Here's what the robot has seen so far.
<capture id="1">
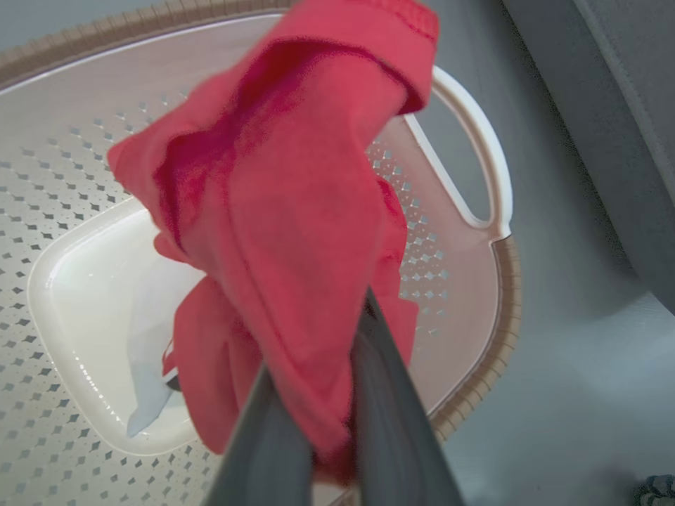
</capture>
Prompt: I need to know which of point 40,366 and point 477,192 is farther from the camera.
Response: Point 477,192

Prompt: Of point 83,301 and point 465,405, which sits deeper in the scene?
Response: Point 83,301

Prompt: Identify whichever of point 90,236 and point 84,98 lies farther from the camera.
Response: Point 90,236

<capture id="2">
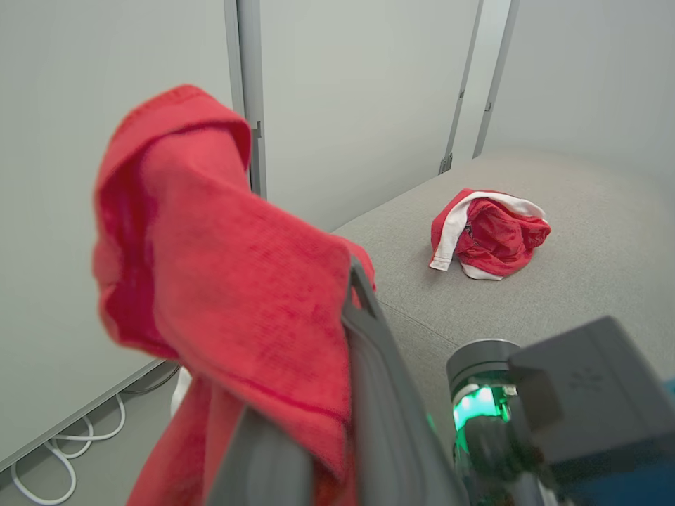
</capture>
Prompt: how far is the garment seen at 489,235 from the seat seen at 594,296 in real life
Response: 16.7 cm

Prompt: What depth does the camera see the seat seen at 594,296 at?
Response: 47.2 cm

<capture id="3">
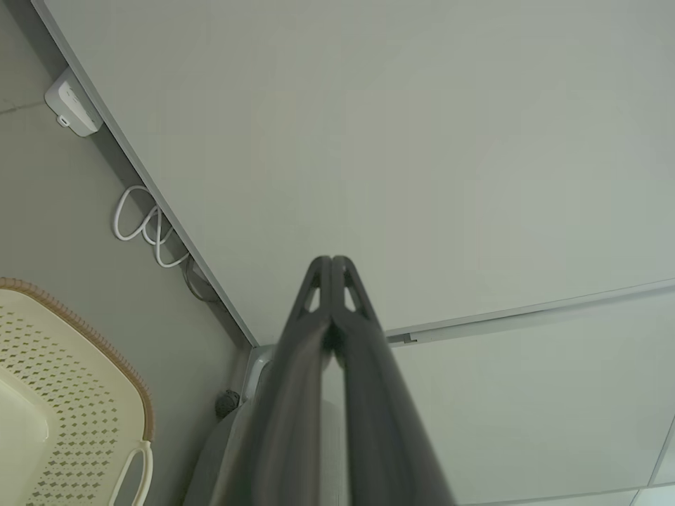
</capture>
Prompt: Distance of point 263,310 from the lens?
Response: 87.7 cm

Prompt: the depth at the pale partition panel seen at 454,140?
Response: 60.6 cm

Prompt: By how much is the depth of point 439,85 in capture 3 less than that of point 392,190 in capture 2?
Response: 73.0 cm

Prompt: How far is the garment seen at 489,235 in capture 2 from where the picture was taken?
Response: 48.7 cm

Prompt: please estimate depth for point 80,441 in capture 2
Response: 63.0 cm

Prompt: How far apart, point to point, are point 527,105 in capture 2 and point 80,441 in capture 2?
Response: 160.6 cm

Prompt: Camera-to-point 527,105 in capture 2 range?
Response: 123.7 cm

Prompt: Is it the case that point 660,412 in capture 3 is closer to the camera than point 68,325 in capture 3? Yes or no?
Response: No

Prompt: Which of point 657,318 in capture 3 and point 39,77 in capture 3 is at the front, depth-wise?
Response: Point 39,77 in capture 3

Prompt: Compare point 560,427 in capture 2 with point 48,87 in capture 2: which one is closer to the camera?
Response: Point 560,427 in capture 2

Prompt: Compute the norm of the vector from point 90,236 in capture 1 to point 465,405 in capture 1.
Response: 27.6 cm

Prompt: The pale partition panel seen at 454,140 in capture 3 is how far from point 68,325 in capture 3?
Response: 62.7 cm

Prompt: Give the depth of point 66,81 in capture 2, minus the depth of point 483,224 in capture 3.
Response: -28.6 cm

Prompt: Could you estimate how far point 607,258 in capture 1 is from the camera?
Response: 38.8 cm

